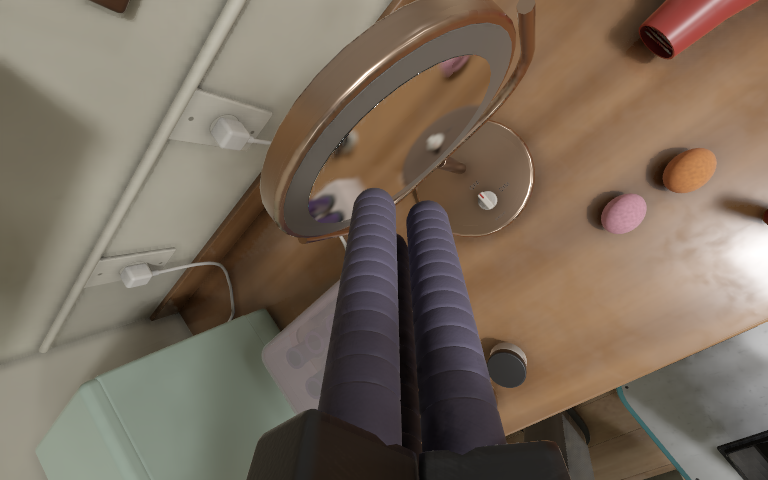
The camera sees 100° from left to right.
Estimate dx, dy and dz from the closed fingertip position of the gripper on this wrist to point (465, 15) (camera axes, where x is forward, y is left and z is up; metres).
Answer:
(0.001, -0.030, 0.088)

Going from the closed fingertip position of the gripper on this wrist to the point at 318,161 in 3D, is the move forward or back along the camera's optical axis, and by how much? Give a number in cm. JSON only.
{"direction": "forward", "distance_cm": 2.1}

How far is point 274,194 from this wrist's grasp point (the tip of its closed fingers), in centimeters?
6.9

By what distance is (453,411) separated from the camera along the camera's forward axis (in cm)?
6.4

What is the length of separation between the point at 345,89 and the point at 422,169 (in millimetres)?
161

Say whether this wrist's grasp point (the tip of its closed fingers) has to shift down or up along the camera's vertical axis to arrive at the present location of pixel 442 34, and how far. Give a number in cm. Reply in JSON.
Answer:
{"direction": "up", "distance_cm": 7.9}

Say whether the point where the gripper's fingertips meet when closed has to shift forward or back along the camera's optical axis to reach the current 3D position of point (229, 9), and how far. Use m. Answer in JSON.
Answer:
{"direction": "forward", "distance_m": 0.144}

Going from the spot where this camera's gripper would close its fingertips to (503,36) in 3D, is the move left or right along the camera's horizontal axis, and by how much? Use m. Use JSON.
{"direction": "right", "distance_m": 0.059}

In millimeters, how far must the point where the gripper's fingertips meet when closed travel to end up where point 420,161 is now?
137

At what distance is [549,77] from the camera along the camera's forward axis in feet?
1.297

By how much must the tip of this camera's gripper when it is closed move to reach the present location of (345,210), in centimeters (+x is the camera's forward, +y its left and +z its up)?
(10.7, 3.5, 1.2)

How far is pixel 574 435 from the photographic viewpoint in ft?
3.639

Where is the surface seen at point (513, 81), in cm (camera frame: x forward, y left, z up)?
(27.4, -10.9, 13.4)

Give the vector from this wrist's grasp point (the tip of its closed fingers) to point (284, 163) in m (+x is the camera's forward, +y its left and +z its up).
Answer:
(0.012, 0.052, 0.026)

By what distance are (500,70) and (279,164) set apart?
0.158m

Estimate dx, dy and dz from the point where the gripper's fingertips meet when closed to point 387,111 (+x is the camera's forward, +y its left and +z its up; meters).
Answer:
(0.022, 0.004, 0.054)

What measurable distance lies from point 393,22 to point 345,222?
16.4 cm

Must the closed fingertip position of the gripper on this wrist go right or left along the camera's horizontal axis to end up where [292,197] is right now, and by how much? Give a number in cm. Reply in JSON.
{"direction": "left", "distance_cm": 5.5}

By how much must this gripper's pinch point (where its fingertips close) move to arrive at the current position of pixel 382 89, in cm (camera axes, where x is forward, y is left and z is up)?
(0.4, 0.6, 5.7)

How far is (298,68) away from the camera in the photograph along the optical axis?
1.316ft
